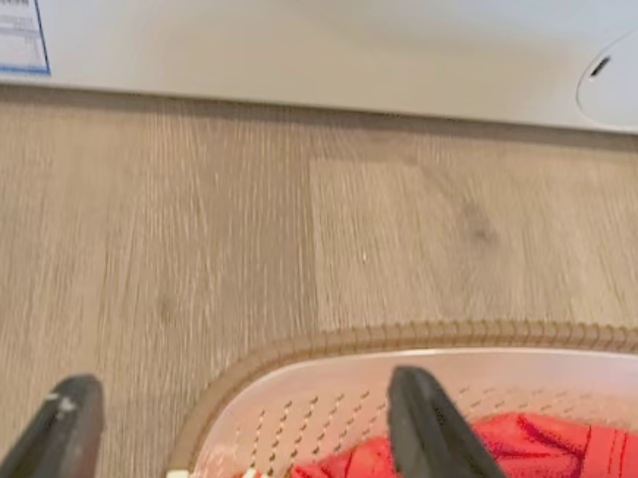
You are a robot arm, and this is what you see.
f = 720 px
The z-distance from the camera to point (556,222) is 55.4 centimetres.
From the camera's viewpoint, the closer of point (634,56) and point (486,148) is point (634,56).
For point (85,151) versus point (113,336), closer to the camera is point (113,336).
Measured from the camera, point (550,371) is 33.8 centimetres away.
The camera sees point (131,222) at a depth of 48.2 centimetres.
